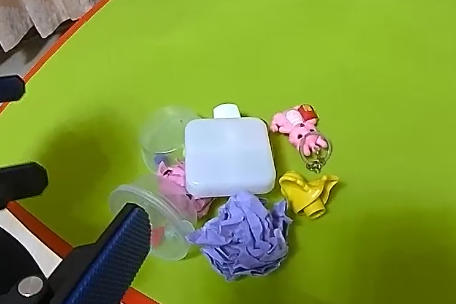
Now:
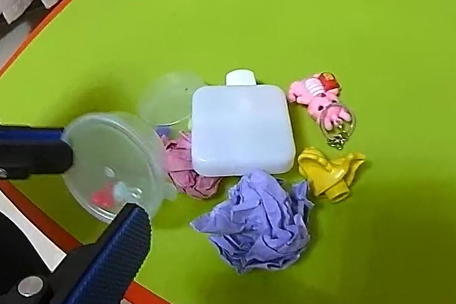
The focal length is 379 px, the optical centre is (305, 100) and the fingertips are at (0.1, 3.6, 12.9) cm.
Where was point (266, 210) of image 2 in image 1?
[249, 225]
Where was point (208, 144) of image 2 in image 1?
[200, 170]
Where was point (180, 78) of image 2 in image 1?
[175, 111]
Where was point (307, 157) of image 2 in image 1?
[287, 179]
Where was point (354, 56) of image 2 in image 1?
[331, 88]
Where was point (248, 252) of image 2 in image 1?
[235, 262]
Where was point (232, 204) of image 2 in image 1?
[221, 220]
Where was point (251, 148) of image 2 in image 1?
[237, 173]
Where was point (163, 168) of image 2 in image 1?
[160, 194]
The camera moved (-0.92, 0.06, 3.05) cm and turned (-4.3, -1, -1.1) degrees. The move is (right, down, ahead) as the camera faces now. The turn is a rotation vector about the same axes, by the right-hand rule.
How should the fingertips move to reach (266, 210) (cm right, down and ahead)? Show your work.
Same point in image 1: (249, 225)
Lens distortion: too large to triangulate
Estimated depth ≈ 17.5 cm
Right of the camera ≈ -1.9 cm
Down from the camera ≈ 5.3 cm
From the fingertips = (right, down, depth) - fingertips = (-1.9, 5.3, 17.5) - (0.1, 3.6, 12.9) = (-2.0, 1.7, 4.6) cm
Between the fingers? no
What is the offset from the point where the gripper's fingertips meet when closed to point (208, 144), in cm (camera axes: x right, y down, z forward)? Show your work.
Same point in image 1: (200, 170)
Lens distortion: small
Without the rotation = (200, 170) rotated by (4.3, 1, 1.1) degrees = (207, 139)
Shift in y = 139 - 144 = -5 px, too small to triangulate
Estimated depth ≈ 19.6 cm
Right of the camera ≈ -5.2 cm
Down from the camera ≈ 2.3 cm
From the fingertips = (right, down, depth) - fingertips = (-5.2, 2.3, 19.6) - (0.1, 3.6, 12.9) = (-5.3, -1.3, 6.7) cm
Between the fingers? no
